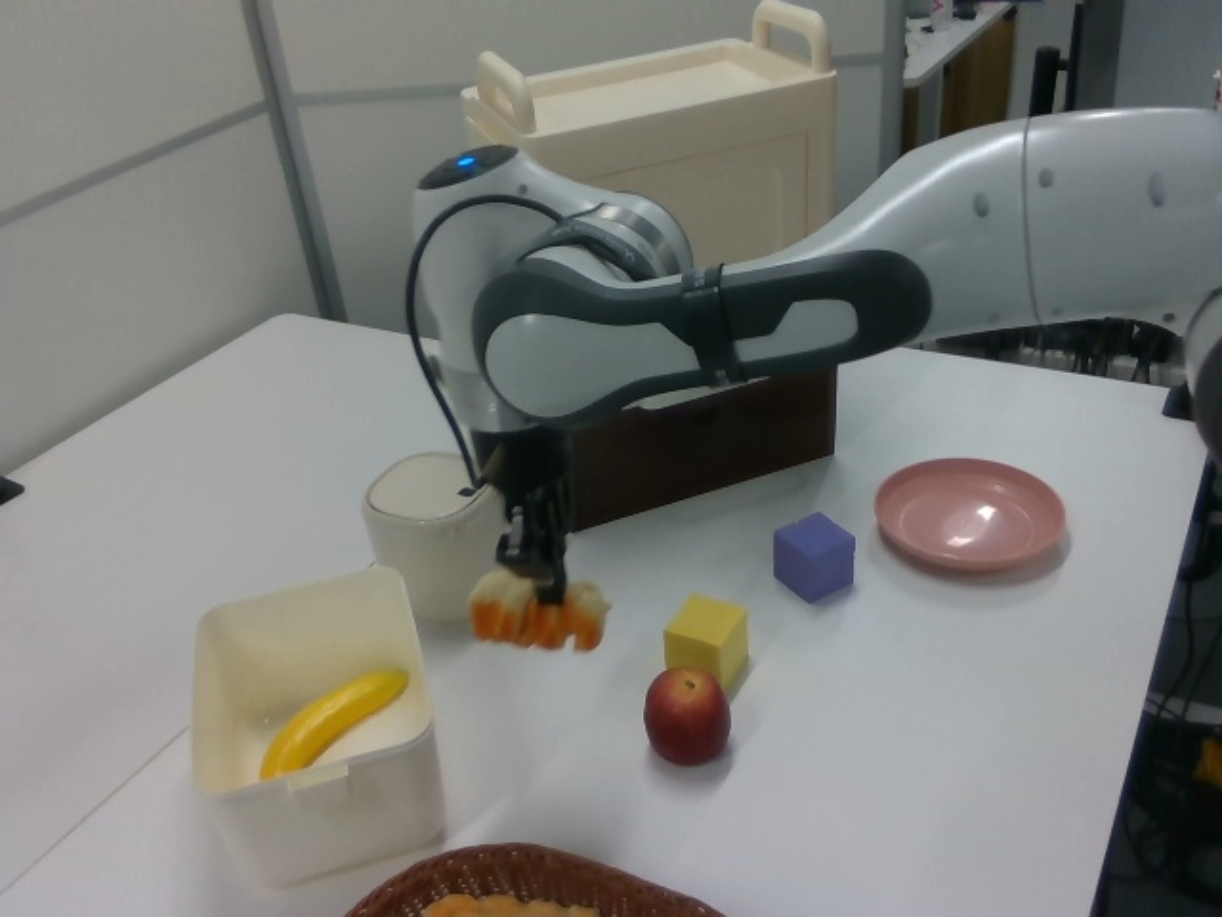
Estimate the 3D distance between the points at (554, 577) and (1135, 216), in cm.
49.9
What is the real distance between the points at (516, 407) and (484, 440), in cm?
15.0
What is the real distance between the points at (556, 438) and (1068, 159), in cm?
38.4
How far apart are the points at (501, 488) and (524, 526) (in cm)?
3.3
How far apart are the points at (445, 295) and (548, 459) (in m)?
0.15
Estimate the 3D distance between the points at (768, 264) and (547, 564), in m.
0.35
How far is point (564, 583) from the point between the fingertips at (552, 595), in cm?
1.5
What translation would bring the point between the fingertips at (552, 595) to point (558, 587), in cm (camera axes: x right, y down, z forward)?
0.5, -0.8, -1.9
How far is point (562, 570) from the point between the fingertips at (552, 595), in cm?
2.6
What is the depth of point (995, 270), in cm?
59.9
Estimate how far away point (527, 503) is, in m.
0.84
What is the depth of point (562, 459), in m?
0.83
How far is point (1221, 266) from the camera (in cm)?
57.3
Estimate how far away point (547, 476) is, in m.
0.83
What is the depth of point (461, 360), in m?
0.77
